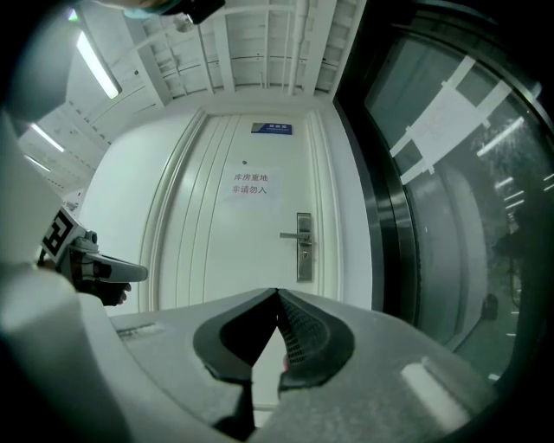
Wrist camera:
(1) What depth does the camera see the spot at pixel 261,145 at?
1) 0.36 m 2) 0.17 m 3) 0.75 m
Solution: 3
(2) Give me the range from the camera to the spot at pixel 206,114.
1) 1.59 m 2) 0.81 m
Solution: 2
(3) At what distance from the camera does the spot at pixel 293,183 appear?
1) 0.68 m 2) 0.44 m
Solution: 1
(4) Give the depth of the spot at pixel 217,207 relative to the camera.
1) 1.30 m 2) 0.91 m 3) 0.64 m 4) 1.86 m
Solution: 3
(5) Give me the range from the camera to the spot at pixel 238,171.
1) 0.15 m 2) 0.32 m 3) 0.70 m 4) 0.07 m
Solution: 3
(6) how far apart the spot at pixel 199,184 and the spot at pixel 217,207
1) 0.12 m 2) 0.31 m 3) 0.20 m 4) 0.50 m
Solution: 3
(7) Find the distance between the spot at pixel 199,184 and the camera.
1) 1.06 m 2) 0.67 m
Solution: 2
